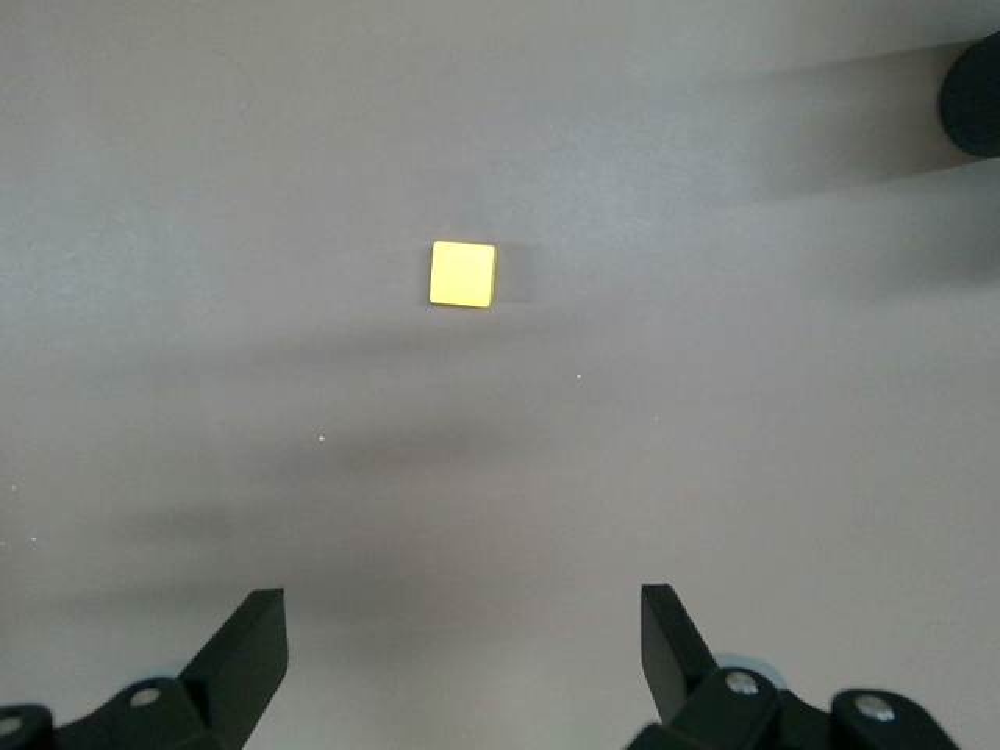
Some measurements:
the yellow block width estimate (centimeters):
5
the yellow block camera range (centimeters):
49
